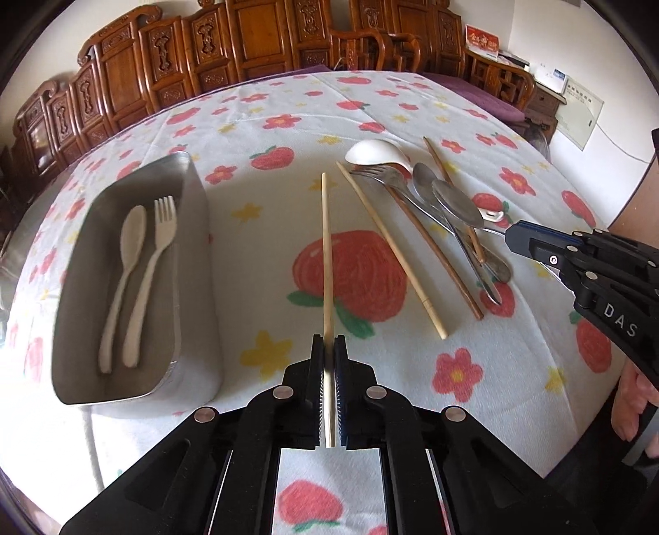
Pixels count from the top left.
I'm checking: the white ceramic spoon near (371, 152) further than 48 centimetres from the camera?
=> no
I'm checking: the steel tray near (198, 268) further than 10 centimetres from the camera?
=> yes
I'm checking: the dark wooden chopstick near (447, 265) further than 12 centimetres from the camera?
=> yes
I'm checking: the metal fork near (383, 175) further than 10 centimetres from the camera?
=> yes
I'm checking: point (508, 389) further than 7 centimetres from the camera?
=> yes
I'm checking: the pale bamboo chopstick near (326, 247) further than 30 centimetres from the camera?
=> no
